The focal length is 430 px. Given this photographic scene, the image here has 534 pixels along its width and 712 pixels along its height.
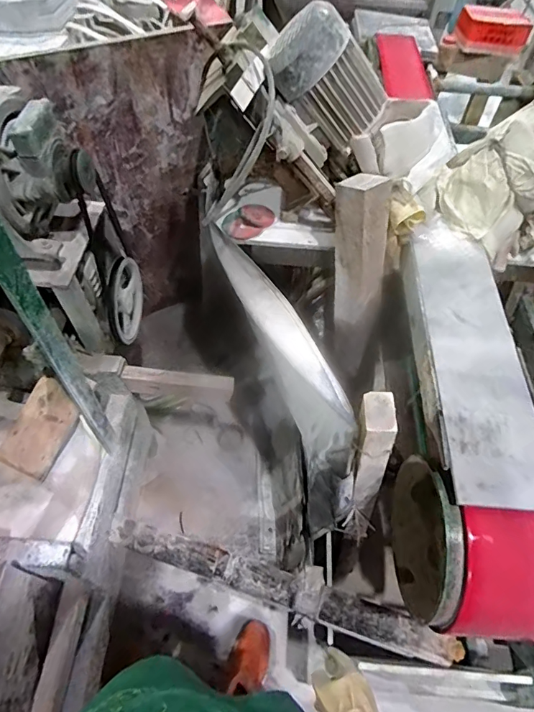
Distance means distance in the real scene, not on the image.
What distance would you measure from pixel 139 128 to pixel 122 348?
760 mm

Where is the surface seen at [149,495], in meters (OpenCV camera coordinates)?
(-0.373, 0.442, 1.357)

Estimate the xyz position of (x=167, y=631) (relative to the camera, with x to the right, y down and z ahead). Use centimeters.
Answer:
(-26.2, 72.6, 112.3)

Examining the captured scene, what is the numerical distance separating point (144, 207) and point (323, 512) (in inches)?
40.36

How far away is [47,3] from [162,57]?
56.3 centimetres

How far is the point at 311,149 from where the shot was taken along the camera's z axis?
2.972ft

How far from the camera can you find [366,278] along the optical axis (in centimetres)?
96.0

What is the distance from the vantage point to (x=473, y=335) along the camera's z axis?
2.560 feet

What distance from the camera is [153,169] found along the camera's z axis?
4.086 ft

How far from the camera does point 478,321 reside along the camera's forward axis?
31.46 inches

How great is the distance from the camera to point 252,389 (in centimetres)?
150.4

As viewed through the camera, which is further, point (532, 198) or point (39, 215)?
point (532, 198)

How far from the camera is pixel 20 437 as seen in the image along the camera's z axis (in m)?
0.948

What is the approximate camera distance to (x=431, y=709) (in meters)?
1.025

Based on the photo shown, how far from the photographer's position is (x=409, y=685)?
0.831m

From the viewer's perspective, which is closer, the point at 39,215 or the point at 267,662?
the point at 39,215

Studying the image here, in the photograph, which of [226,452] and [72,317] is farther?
[226,452]

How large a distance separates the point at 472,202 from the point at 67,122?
3.107 ft

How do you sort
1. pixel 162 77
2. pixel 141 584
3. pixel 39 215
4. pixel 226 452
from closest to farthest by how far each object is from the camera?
1. pixel 39 215
2. pixel 162 77
3. pixel 141 584
4. pixel 226 452

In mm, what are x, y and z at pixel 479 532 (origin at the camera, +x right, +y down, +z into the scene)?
(299, 249, 603)

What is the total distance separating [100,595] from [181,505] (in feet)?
1.256

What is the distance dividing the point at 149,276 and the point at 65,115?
668 millimetres

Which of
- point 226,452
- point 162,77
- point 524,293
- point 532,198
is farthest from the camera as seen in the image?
point 524,293
